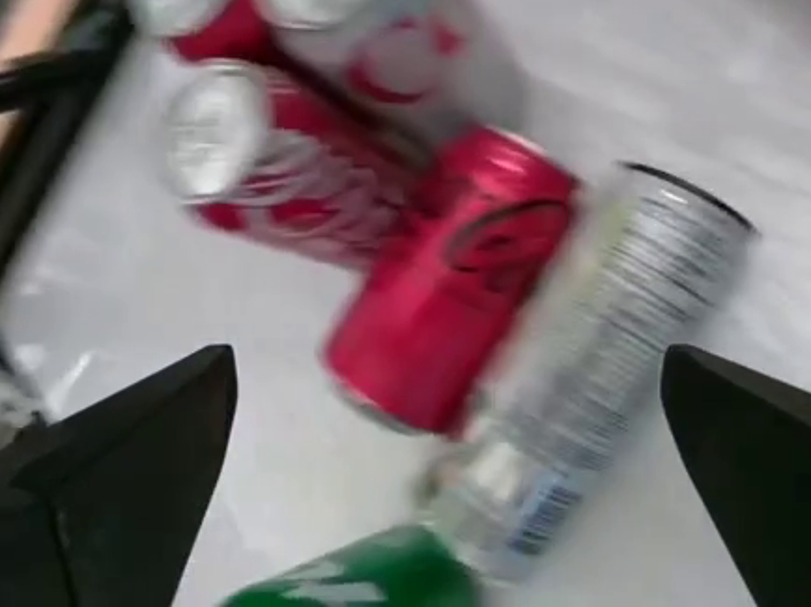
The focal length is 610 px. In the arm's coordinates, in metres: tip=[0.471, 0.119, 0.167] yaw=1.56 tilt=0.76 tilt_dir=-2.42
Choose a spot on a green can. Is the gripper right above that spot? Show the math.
Green can: at (393, 570)
Spot straight below the gripper: (611, 379)
Error right in the picture ≈ -0.077 m
Error up in the picture ≈ -0.069 m
Picture right, in the arm's axes = (cos(yaw), sin(yaw)) = (cos(1.56), sin(1.56)) = (0.011, 1.000)
Picture up, in the arm's axes = (-sin(yaw), cos(yaw)) = (-1.000, 0.011)
Move = error right * picture right + error up * picture up = -0.077 * (0.011, 1.000) + (-0.069) * (-1.000, 0.011) = (0.068, -0.078) m
Goal = tip + move = (0.471, 0.119) + (0.068, -0.078) = (0.539, 0.041) m
Length of the move = sqrt(0.068^2 + (-0.078)^2) = 0.103 m
Lined up (within 0.02 m)? 0.103 >= 0.02, so no
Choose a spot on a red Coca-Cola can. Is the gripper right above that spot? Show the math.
Red Coca-Cola can: at (484, 223)
Spot straight below the gripper: (611, 379)
Error right in the picture ≈ -0.040 m
Error up in the picture ≈ 0.057 m
Picture right, in the arm's axes = (cos(yaw), sin(yaw)) = (cos(1.56), sin(1.56)) = (0.011, 1.000)
Picture up, in the arm's axes = (-sin(yaw), cos(yaw)) = (-1.000, 0.011)
Move = error right * picture right + error up * picture up = -0.040 * (0.011, 1.000) + 0.057 * (-1.000, 0.011) = (-0.057, -0.039) m
Goal = tip + move = (0.471, 0.119) + (-0.057, -0.039) = (0.414, 0.080) m
Length of the move = sqrt((-0.057)^2 + (-0.039)^2) = 0.069 m
Lined up (within 0.02 m)? 0.069 >= 0.02, so no
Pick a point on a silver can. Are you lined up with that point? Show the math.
Silver can: at (638, 281)
Spot straight below the gripper: (611, 379)
Error right in the picture ≈ 0.011 m
Error up in the picture ≈ 0.032 m
Picture right, in the arm's axes = (cos(yaw), sin(yaw)) = (cos(1.56), sin(1.56)) = (0.011, 1.000)
Picture up, in the arm's axes = (-sin(yaw), cos(yaw)) = (-1.000, 0.011)
Move = error right * picture right + error up * picture up = 0.011 * (0.011, 1.000) + 0.032 * (-1.000, 0.011) = (-0.032, 0.011) m
Goal = tip + move = (0.471, 0.119) + (-0.032, 0.011) = (0.439, 0.130) m
Length of the move = sqrt((-0.032)^2 + 0.011^2) = 0.034 m
Lined up (within 0.02 m)? 0.034 >= 0.02, so no
